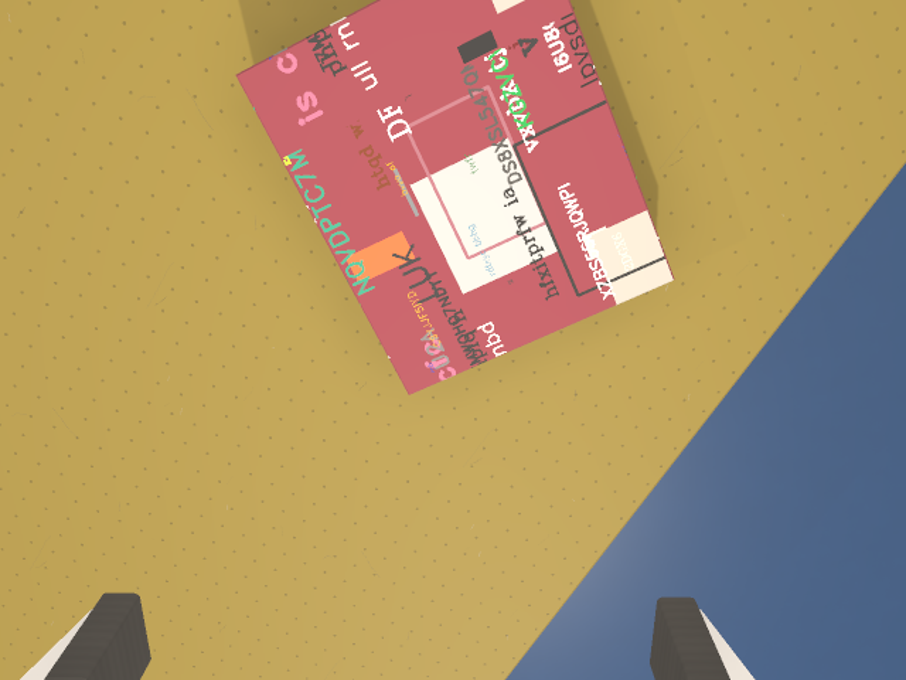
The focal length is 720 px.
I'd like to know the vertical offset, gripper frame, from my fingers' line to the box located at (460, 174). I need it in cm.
up 4.5
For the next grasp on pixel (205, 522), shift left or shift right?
left
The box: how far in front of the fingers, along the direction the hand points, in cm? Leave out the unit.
22.1
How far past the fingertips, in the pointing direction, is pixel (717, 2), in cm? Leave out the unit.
25.7
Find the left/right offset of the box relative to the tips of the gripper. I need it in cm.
right 1.0
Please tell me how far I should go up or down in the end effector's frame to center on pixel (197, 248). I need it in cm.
up 0.5
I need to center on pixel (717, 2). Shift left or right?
right
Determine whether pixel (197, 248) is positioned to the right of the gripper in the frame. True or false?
false
